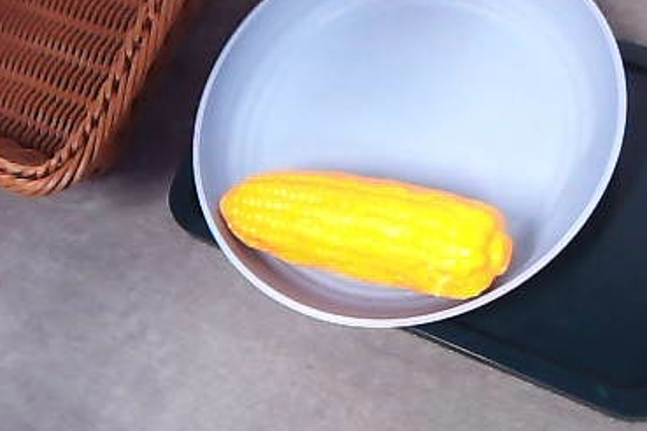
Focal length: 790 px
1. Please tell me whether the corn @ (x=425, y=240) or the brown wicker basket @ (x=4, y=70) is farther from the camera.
It's the brown wicker basket.
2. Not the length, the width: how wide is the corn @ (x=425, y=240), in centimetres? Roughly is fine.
About 4 cm, judging by the image.
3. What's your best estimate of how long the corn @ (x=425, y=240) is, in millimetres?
About 134 mm, I think.
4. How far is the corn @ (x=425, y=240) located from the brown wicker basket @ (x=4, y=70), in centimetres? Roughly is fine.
Approximately 29 cm.
